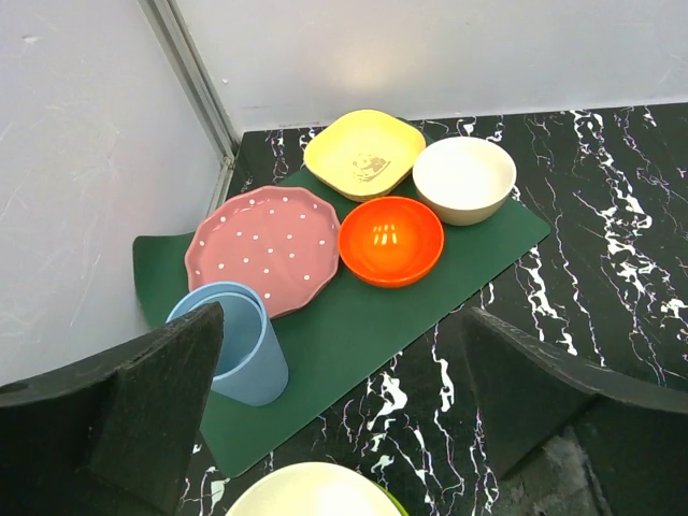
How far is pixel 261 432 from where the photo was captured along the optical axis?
411mm

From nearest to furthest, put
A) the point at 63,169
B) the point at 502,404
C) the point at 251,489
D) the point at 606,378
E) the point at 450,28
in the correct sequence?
the point at 606,378, the point at 502,404, the point at 251,489, the point at 63,169, the point at 450,28

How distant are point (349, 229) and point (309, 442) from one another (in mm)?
224

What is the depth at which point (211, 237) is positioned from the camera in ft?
1.77

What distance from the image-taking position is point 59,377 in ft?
0.25

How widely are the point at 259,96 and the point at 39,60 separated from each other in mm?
314

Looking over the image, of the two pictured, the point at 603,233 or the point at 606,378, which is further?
the point at 603,233

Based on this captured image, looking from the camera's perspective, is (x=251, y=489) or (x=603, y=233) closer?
(x=251, y=489)

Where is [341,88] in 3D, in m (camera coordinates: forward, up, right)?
(0.605, 0.251, -0.006)

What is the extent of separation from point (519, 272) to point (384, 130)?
27.2 cm

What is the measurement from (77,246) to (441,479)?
0.39m

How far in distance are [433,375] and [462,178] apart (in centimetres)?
23.0

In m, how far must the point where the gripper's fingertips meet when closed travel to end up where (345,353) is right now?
0.30

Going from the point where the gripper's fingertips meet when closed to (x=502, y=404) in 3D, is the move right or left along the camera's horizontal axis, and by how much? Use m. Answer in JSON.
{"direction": "right", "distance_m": 0.044}

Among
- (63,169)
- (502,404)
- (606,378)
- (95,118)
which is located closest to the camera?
(606,378)

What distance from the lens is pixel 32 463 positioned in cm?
6.0

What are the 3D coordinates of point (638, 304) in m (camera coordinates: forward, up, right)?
(0.431, -0.045, 0.304)

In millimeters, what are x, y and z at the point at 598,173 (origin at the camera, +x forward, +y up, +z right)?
(531, 113, 323)

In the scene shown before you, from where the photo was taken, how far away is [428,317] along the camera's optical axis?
45.3cm

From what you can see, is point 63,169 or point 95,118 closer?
point 63,169

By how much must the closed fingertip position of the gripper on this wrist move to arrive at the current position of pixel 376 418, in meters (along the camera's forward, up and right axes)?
(0.256, -0.133, 0.032)

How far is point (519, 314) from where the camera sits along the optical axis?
44.3 cm

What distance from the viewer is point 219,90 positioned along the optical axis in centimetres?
62.0

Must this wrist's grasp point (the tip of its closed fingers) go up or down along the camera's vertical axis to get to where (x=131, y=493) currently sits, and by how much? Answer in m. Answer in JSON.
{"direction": "down", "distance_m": 0.030}

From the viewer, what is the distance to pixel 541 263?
0.47 m

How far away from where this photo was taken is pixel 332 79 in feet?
1.94

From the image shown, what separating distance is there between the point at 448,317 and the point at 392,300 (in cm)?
6.3
